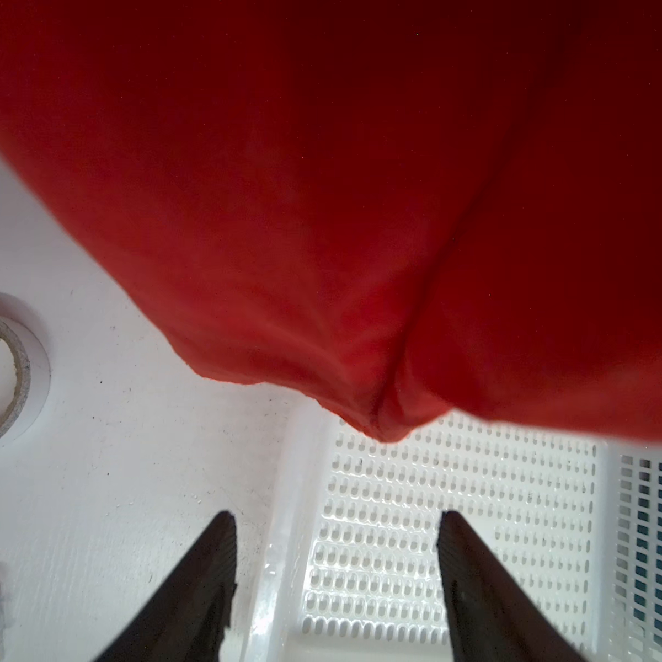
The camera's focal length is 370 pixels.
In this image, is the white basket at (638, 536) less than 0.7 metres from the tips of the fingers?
yes
